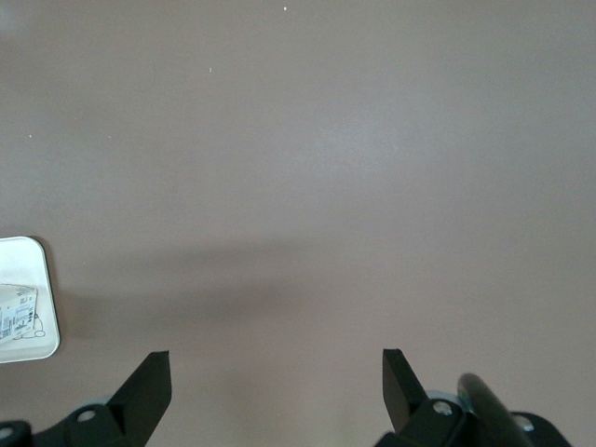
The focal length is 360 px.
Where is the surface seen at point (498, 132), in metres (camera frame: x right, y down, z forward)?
(0.333, -0.155, 0.600)

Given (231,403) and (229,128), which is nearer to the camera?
(229,128)

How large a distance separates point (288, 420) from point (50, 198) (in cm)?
57.7

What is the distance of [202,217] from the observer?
0.619 m

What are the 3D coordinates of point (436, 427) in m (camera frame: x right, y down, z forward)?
(0.036, 0.054, 0.096)

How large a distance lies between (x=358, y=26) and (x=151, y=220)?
0.474 metres

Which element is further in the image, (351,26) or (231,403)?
(231,403)

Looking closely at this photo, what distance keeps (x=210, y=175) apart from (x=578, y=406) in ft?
2.561

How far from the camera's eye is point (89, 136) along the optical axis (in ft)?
1.985

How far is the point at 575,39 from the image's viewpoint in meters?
0.583

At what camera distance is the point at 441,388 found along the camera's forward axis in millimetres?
651

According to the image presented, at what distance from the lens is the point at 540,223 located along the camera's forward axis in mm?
617

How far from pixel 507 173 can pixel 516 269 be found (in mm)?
168

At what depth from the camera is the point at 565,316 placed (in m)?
0.635

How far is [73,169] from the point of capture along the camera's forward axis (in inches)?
24.05

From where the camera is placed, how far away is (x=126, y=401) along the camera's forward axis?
113mm

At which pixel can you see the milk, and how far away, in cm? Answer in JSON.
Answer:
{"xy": [18, 311], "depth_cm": 62.4}
